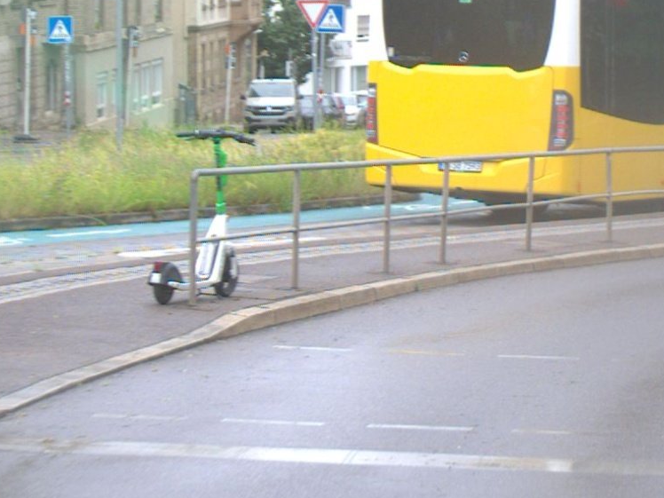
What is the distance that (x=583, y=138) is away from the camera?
3292 cm

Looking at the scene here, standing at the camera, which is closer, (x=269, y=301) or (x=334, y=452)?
(x=334, y=452)

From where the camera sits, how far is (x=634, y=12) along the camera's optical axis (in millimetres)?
38285

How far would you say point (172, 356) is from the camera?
1764 centimetres

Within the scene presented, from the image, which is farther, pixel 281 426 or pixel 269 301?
pixel 269 301

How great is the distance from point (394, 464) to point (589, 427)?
6.41 ft

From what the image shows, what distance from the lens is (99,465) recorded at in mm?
12460

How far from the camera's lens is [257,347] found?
18559mm

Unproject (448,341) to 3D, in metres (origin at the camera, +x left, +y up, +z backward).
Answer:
(-0.74, -0.58, -19.34)

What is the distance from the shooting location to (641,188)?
3388cm

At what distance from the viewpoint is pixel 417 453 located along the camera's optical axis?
1307 cm

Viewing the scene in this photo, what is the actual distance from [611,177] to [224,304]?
45.0ft

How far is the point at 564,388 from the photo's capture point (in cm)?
1621

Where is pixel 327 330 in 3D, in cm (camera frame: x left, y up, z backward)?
(3, -54, -2017)

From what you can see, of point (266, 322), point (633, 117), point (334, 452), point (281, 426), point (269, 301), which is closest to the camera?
point (334, 452)

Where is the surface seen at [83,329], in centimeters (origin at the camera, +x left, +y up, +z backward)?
(150, -49, -1838)

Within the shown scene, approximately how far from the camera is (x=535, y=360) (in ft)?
58.8

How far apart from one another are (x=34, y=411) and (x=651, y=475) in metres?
3.56

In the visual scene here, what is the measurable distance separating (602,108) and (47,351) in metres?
16.5

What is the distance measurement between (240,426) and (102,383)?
2.19 m

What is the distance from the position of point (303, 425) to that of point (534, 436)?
1092mm

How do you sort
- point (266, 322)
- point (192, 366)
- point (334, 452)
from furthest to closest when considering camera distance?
point (266, 322) → point (192, 366) → point (334, 452)
